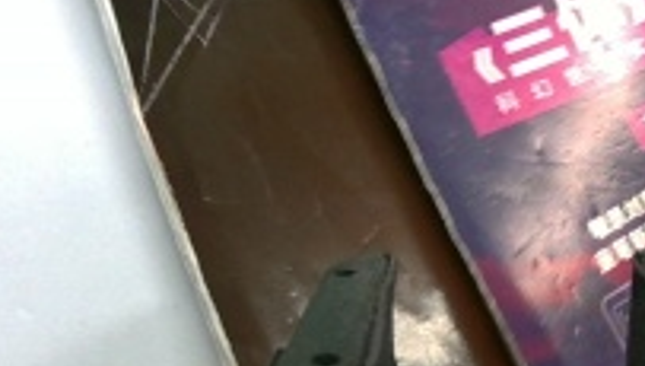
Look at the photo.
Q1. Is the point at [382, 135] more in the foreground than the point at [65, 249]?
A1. No

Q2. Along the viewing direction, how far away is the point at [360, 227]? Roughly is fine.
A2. Roughly 14 centimeters

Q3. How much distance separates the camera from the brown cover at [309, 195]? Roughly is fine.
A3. Roughly 15 centimeters

